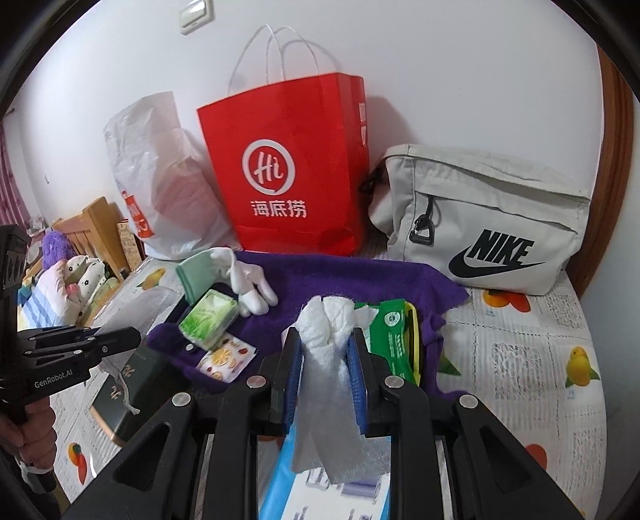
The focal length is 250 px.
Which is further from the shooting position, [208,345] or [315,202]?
[315,202]

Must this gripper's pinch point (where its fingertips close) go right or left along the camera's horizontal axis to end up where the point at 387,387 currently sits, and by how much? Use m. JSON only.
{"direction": "right", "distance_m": 0.019}

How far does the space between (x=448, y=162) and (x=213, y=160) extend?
0.34 metres

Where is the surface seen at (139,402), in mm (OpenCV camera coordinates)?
(-189, 132, 169)

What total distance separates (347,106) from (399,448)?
0.32 meters

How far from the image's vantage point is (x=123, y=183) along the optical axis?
311mm

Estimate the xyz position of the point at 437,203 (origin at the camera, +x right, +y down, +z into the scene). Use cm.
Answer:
(13.9, -8.5, 27.5)

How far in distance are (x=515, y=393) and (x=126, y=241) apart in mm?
1129

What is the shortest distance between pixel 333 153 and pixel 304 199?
0.08m

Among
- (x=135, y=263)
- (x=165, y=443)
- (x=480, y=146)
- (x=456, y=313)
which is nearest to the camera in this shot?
(x=165, y=443)

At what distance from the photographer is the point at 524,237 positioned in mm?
237

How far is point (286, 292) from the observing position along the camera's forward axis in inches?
13.54

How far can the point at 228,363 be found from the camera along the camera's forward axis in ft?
0.84

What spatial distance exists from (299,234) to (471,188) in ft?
0.83

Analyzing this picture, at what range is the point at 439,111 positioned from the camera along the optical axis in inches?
11.75

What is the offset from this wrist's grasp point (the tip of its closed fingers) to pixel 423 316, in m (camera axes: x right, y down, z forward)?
(0.105, 0.012, 0.119)

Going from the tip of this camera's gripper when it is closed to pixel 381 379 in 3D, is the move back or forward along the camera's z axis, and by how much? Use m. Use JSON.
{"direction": "back", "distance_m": 0.050}

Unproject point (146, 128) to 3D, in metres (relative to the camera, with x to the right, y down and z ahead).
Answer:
(-0.282, -0.227, 0.261)

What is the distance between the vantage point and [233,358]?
0.864 ft

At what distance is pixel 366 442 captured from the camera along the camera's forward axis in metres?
0.10

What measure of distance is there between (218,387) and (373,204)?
1.021 ft

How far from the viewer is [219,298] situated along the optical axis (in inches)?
12.13

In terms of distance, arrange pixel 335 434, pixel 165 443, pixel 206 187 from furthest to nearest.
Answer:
1. pixel 206 187
2. pixel 335 434
3. pixel 165 443

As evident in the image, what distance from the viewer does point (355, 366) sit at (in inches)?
3.52

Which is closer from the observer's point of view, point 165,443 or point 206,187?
point 165,443

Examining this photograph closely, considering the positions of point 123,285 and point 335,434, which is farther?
point 123,285

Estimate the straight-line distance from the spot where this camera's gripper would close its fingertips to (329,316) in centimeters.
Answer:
1.3
